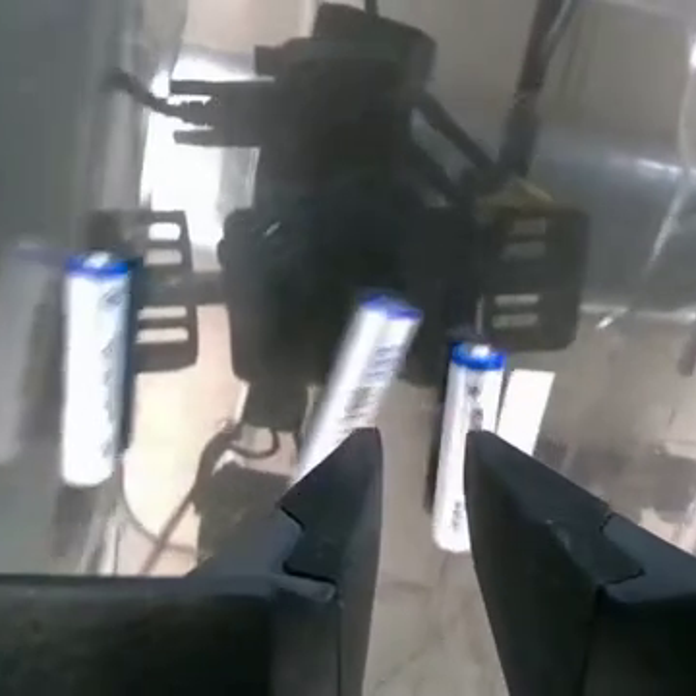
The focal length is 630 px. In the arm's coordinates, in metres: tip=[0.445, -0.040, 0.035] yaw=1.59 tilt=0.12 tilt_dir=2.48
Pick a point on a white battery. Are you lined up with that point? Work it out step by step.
White battery: pixel (478, 364)
Going straight down, the gripper lands at: (402, 406)
Gap right in the image: about 0.014 m
Gap up in the image: about 0.012 m
Image right, in the arm's axes = (cos(yaw), sin(yaw)) = (cos(1.59), sin(1.59)) = (-0.019, 1.000)
Image up, in the arm's axes = (-sin(yaw), cos(yaw)) = (-1.000, -0.019)
Move = gap right * image right + gap up * image up = 0.014 * (-0.019, 1.000) + 0.012 * (-1.000, -0.019) = (-0.012, 0.014) m
New position = tip + move = (0.445, -0.040) + (-0.012, 0.014) = (0.433, -0.026) m
Length of the move = sqrt((-0.012)^2 + 0.014^2) = 0.018 m
Lined up (within 0.02 m)? 0.018 < 0.02, so yes
